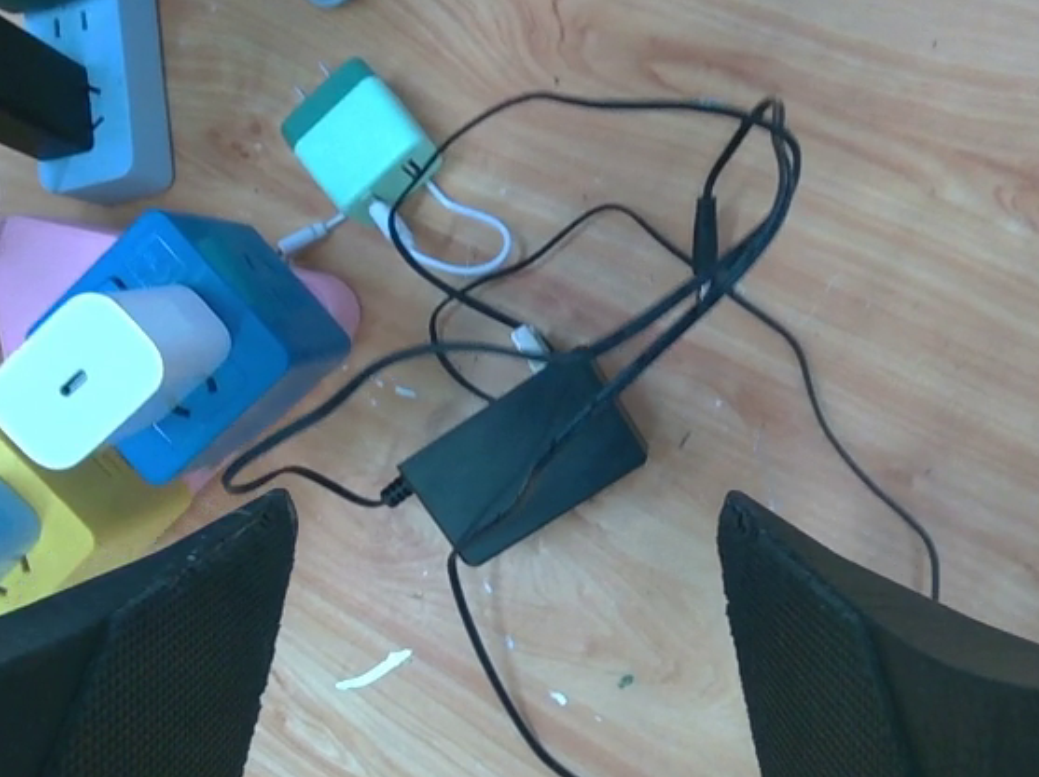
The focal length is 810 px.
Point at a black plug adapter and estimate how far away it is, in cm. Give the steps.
Position in the image: (2, 84)
Edge pixels: (5, 19), (5, 144)
Size in pixels = 144 − 19 = 125 px
Actual size ≈ 4.1 cm
Depth = focal length × actual size / size in pixels = 810 × 4.1 / 125 = 26.6 cm
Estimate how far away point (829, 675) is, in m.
0.093
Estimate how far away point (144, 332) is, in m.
0.182
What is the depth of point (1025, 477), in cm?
25.6
